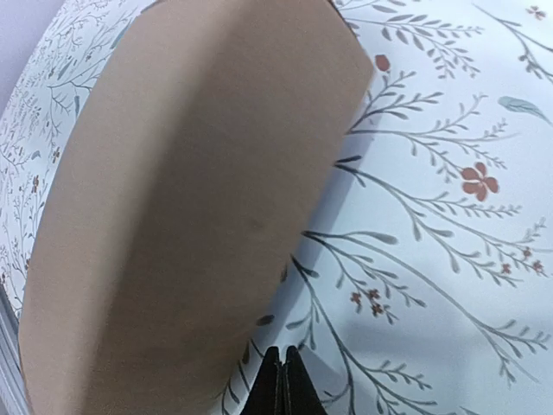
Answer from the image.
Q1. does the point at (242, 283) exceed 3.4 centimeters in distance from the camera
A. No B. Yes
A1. B

